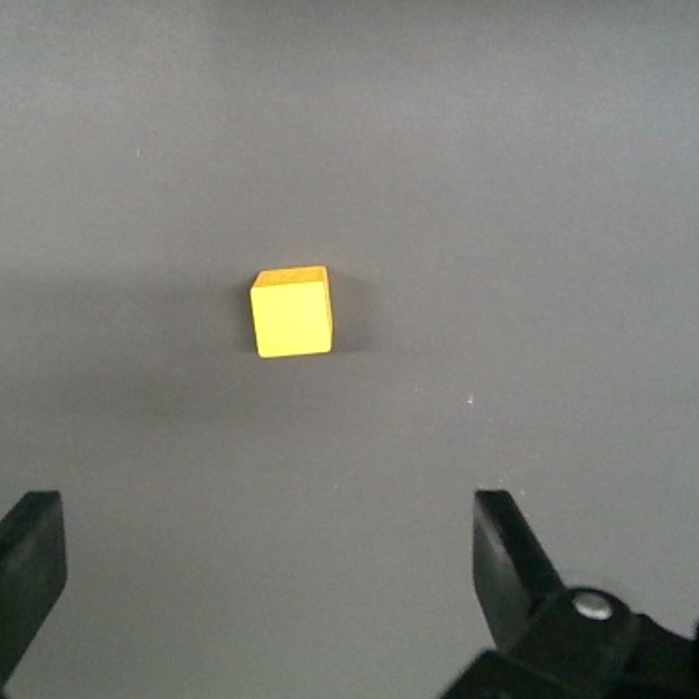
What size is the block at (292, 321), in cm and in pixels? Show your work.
True size ≈ 6.6 cm
Endpoints: (288, 267), (295, 357)
Apparent size = √((295 − 288)² + (357 − 267)²) = 90 px
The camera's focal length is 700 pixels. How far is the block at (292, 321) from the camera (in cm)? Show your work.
Distance from the camera = focal length × true size ÷ apparent size = 700 × 6.6 ÷ 90 = 51.3 cm
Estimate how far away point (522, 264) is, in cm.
51.2
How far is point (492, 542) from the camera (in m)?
0.133
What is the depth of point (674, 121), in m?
0.485
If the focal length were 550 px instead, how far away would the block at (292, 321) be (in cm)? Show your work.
Distance from the camera = focal length × true size ÷ apparent size = 550 × 6.6 ÷ 90 = 40.3 cm
